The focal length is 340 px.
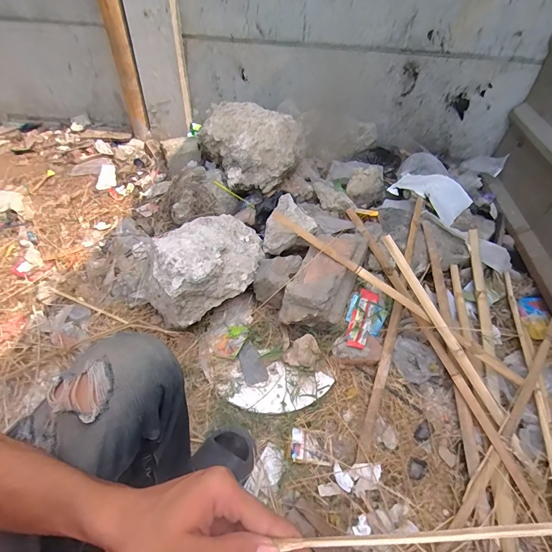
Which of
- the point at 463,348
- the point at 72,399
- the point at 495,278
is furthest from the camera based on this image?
the point at 495,278

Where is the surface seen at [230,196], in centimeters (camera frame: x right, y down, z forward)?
(-15.8, -27.6, 119.6)

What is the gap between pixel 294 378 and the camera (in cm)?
87.4

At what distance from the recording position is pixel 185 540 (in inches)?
9.42

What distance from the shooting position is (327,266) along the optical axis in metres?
0.924

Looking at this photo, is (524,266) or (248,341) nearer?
(248,341)

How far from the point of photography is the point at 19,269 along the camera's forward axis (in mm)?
1037

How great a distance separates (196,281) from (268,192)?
508 millimetres

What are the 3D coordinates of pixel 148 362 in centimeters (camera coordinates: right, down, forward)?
(-13.6, 9.3, 36.8)

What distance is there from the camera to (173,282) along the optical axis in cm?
80.8

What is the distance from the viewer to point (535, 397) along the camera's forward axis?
0.808m

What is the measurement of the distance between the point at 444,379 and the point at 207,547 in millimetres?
797

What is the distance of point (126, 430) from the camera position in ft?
1.164

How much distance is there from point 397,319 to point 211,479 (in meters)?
0.773

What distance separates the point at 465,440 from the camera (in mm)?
777

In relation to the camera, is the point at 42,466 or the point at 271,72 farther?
the point at 271,72

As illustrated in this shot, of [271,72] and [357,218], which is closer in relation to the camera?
[357,218]

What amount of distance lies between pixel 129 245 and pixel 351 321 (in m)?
0.745

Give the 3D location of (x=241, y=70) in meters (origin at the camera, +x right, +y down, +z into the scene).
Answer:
(-0.134, -0.805, 1.346)

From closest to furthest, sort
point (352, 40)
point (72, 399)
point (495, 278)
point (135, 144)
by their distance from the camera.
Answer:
point (72, 399)
point (495, 278)
point (352, 40)
point (135, 144)

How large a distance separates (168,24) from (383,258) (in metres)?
1.137

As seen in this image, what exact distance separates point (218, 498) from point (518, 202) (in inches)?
54.79

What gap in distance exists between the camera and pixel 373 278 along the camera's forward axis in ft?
3.048
